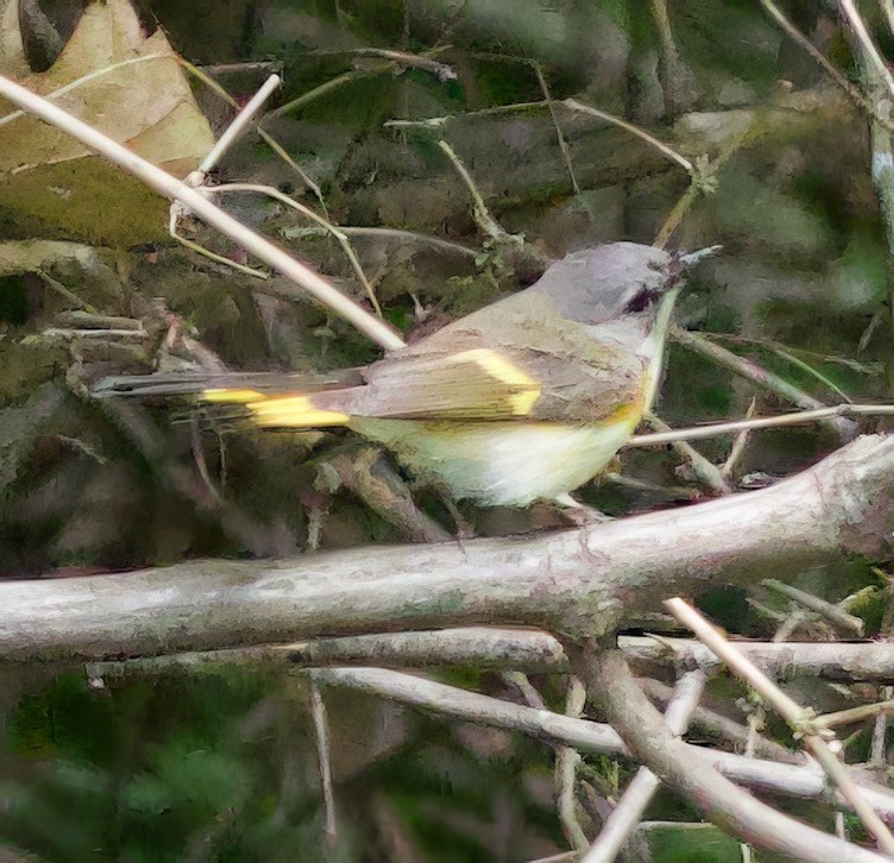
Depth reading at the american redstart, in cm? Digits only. 28.4
